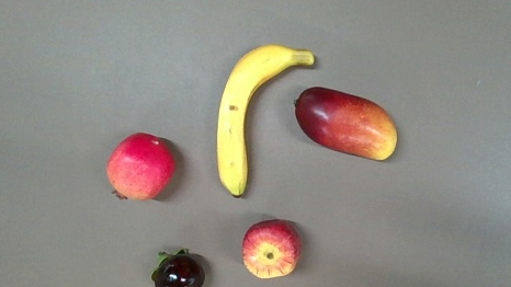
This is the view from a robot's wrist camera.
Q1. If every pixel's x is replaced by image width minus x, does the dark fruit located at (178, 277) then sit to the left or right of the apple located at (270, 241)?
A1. right

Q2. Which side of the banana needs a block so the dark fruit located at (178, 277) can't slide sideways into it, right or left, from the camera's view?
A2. left

